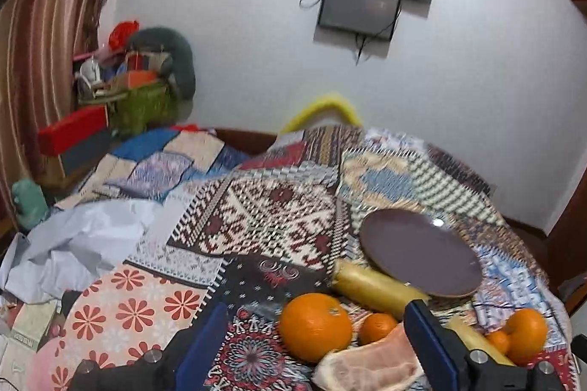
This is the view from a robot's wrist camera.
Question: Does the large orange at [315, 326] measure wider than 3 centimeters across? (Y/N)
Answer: Y

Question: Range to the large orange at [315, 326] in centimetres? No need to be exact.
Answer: 19 centimeters

